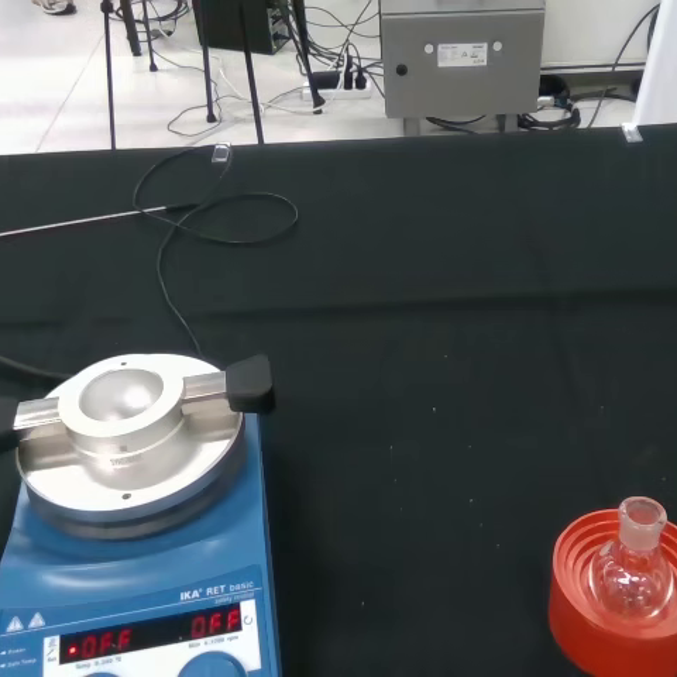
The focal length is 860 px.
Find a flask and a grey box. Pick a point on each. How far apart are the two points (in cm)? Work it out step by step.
Flask: at (633, 571), depth ≈ 50.9 cm
Grey box: at (463, 57), depth ≈ 232.3 cm
Difference across the image ≈ 89.7 cm
Depth difference = 232.3 - 50.9 = 181.4 cm
Total distance = √(difference across the image² + depth difference²) = √(89.7² + 181.4²) = 202.4 cm
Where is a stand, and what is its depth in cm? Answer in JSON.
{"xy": [607, 648], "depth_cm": 49.8}
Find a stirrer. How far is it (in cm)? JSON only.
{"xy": [130, 566], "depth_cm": 51.3}
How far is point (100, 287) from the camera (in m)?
0.83
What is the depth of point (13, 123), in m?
2.85
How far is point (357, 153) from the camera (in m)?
1.02
